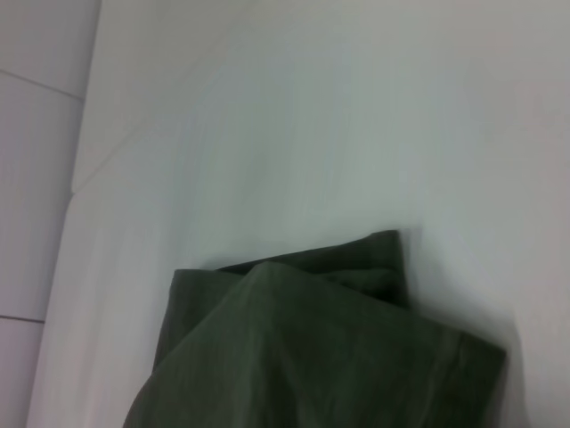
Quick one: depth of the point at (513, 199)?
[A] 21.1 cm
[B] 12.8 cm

[A] 21.1 cm

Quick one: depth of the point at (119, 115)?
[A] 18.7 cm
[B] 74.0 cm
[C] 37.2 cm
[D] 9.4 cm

[B] 74.0 cm

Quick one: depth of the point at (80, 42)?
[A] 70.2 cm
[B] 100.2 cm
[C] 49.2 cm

[B] 100.2 cm

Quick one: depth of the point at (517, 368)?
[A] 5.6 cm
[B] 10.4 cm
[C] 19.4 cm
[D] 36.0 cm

[C] 19.4 cm

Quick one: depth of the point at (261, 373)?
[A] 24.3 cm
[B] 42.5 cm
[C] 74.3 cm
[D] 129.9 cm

[A] 24.3 cm

